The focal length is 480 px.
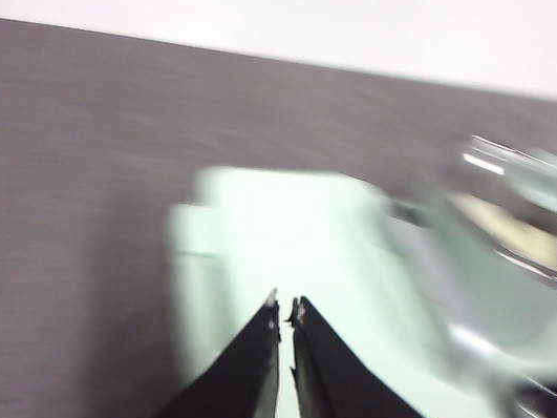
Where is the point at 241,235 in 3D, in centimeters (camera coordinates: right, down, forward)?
(-2.7, 2.0, 35.4)

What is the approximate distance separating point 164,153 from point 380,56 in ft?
1.509

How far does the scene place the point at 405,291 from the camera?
35.3 centimetres

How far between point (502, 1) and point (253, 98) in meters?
0.475

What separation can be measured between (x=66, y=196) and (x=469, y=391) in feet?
1.230

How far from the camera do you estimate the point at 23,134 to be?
1.623ft

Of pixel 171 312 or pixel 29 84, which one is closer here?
pixel 171 312

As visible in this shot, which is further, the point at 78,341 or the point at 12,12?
the point at 12,12

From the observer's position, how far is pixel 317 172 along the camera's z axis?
1.911ft

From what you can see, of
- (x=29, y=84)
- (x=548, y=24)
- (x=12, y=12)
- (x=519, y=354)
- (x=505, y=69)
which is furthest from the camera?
(x=505, y=69)

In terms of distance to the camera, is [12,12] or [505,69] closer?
[12,12]

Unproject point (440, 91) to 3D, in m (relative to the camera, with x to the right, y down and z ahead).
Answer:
(0.286, -0.207, 0.836)

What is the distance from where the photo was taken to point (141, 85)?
61.0cm

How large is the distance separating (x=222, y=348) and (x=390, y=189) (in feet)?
1.184

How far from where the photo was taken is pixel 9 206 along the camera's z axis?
42.9cm

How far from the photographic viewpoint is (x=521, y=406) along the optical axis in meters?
0.337

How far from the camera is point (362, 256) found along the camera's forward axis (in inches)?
14.52

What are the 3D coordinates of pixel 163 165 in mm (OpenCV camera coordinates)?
(-125, -47, 518)

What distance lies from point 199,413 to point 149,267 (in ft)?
1.190

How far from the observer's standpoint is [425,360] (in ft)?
1.031

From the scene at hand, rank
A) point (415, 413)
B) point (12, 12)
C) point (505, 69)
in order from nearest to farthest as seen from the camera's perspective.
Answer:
point (415, 413)
point (12, 12)
point (505, 69)

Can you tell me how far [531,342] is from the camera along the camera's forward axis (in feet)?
1.252

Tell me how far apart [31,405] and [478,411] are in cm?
28.9
